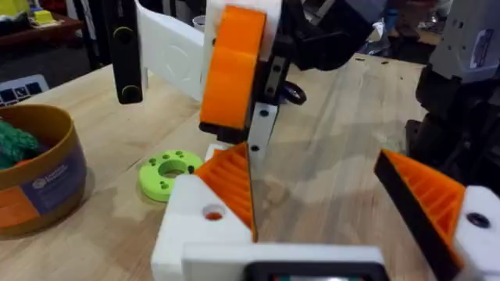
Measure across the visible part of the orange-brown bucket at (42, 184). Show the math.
Actual size ≈ 14.9 cm
Opposite edges: (43, 105), (43, 227)
Size in the image = 227 - 105 = 122 px
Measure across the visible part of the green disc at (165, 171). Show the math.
Actual size ≈ 8.6 cm
Opposite edges: (144, 194), (185, 150)
Size in the image = √((185 - 144)² + (194 - 150)²) = 60 px
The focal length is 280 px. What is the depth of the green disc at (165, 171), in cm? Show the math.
Distance = focal length · actual size / size in the image = 280 · 8.6 / 60 = 40.1 cm
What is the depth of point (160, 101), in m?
0.583
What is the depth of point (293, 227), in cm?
34.7
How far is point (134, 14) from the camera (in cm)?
26.5
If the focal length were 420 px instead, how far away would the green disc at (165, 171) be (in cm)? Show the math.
Distance = focal length · actual size / size in the image = 420 · 8.6 / 60 = 60.2 cm
